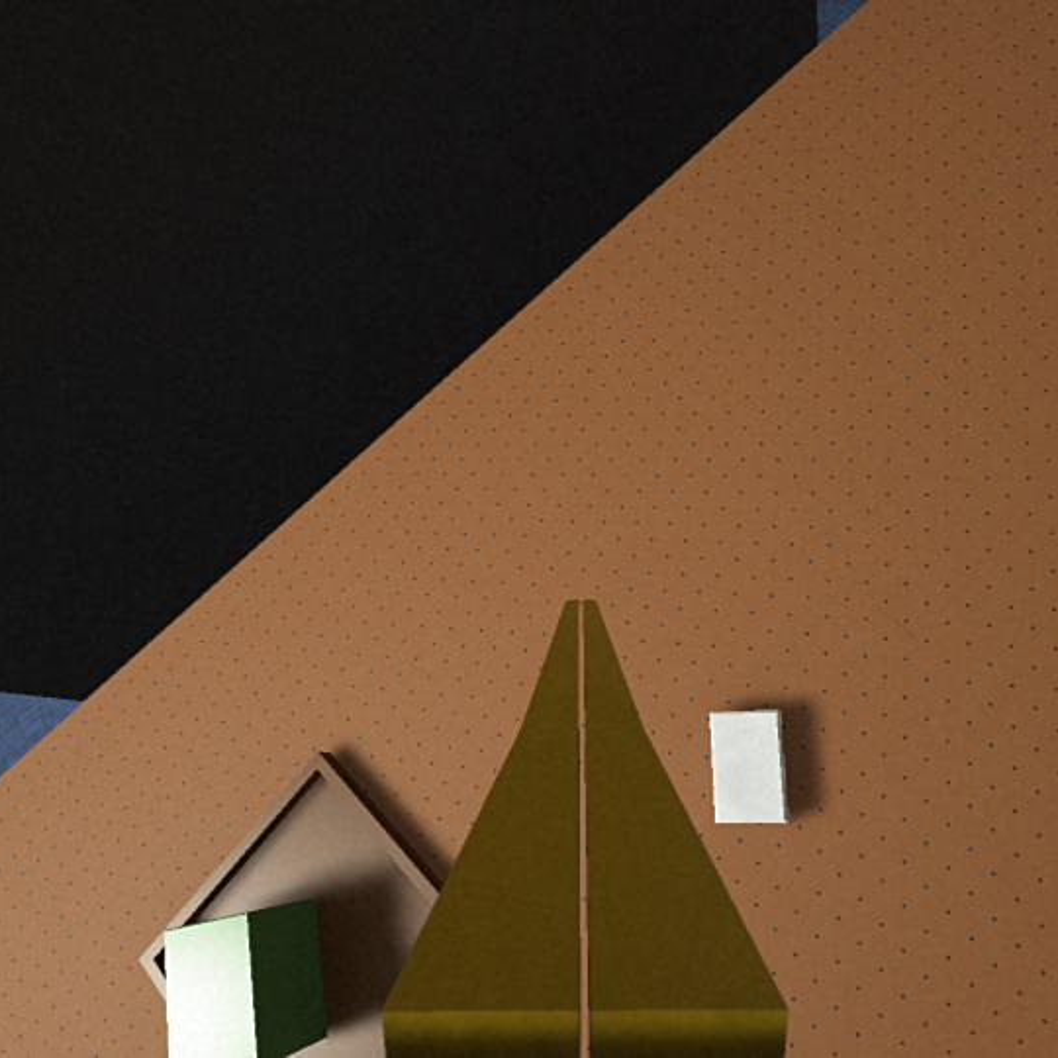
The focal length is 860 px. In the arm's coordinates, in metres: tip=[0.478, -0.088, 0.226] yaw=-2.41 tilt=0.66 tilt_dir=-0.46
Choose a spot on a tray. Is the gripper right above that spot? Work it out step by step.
Tray: at (349, 892)
Spot straight below the gripper: (737, 717)
Offset right in the picture ≈ -0.205 m
Offset up in the picture ≈ -0.083 m
Picture right, in the arm's axes = (cos(yaw), sin(yaw)) = (cos(-2.41), sin(-2.41)) = (-0.744, -0.668)
Picture up, in the arm's axes = (-sin(yaw), cos(yaw)) = (0.668, -0.744)
Move = offset right × picture right + offset up × picture up = -0.205 × (-0.744, -0.668) + (-0.083) × (0.668, -0.744) = (0.097, 0.199) m
Target = tip + move = (0.478, -0.088) + (0.097, 0.199) = (0.575, 0.111) m
Distance to move = √(0.097² + 0.199²) = 0.221 m
Lined up (within 0.02 m)? 0.221 ≥ 0.02, so no
